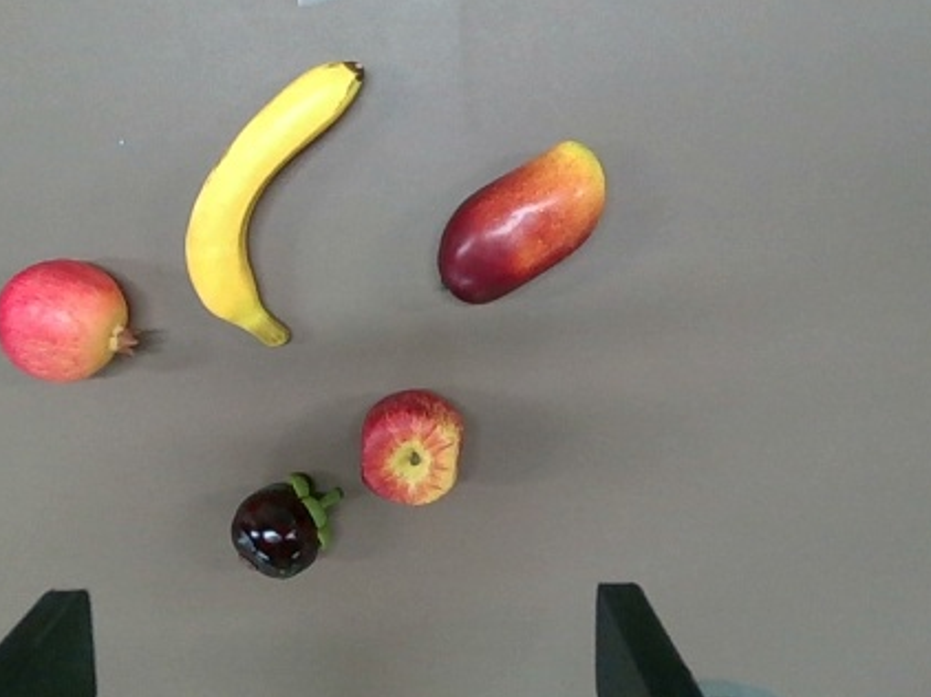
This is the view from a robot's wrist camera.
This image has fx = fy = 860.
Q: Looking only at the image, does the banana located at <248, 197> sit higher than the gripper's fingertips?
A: yes
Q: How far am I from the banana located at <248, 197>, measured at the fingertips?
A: 39.5 centimeters
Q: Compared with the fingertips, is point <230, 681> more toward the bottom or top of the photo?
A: bottom
